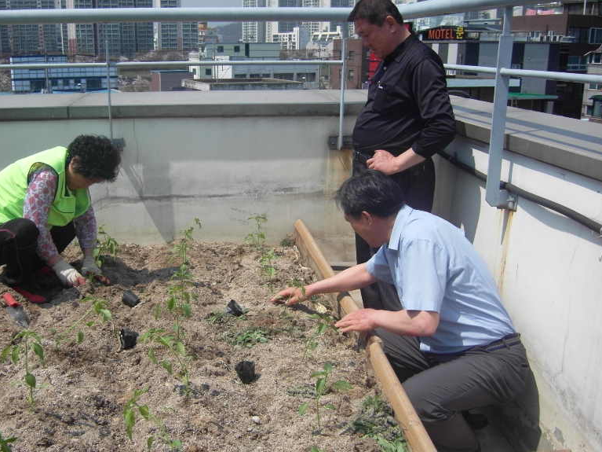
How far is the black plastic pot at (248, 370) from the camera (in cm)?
269.7
